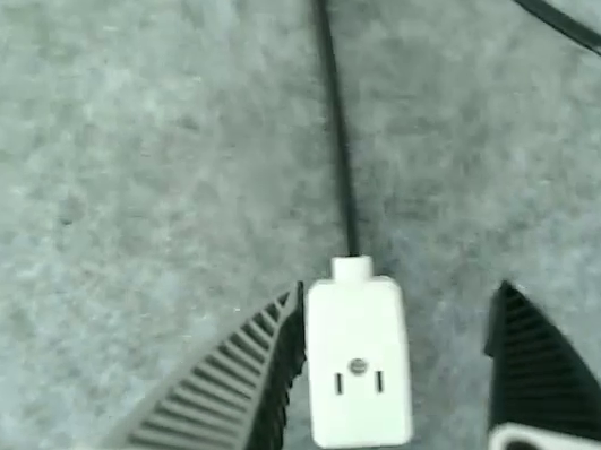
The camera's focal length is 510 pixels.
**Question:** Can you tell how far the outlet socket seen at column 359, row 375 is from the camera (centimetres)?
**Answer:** Roughly 12.1cm.

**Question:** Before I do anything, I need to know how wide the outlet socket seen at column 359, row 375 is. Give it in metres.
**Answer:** It measures about 0.024m.

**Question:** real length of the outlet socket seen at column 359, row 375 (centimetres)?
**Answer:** My estimate is 4.5cm.

